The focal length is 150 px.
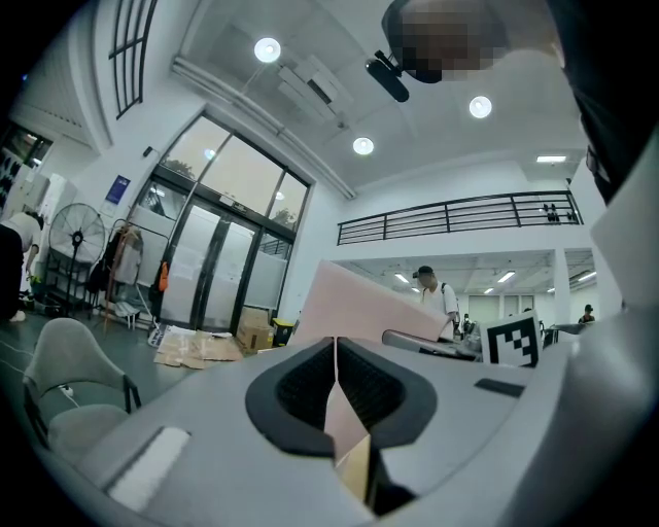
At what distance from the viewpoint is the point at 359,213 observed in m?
4.279

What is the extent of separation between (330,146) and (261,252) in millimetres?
3599

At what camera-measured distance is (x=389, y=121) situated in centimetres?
297.3

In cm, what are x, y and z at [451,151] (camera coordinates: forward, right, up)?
(294.0, 314.9, 288.5)

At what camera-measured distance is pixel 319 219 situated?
4.064 m

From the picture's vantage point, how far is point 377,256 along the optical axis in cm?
339.2

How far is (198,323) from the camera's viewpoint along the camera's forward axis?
2146mm

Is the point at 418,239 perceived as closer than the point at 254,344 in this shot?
No

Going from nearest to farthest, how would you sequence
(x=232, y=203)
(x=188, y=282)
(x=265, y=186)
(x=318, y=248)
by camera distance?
(x=188, y=282) → (x=232, y=203) → (x=265, y=186) → (x=318, y=248)

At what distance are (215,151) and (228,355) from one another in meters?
3.759

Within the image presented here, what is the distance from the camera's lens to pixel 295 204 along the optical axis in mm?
3870

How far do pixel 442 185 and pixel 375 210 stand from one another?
1775 mm

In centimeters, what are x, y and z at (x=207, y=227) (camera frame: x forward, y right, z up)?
(235.3, -223.2, 61.6)

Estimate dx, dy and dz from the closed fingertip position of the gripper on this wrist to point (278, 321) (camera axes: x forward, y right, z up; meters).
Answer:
(2.857, -1.074, -1.167)

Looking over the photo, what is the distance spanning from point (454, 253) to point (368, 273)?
3.332 m

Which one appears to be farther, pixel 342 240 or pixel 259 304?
pixel 342 240

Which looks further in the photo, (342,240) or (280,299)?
(342,240)

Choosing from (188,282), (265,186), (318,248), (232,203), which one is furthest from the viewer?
(318,248)

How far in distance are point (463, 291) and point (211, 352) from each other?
306.53 inches

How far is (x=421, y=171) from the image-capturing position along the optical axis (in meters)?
3.360

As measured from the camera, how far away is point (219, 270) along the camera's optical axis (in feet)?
8.230

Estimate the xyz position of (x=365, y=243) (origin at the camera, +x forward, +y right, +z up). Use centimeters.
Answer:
(373.0, 83.4, 45.4)

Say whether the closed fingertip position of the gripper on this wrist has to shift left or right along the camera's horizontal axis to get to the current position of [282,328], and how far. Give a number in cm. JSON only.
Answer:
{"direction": "left", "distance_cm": 95.4}

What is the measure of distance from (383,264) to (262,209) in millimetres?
3189

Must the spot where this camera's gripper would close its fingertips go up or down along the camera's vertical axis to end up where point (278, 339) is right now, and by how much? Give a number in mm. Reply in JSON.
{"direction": "down", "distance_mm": 1466}

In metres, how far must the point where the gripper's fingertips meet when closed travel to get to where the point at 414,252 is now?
3.230

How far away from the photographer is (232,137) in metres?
2.566
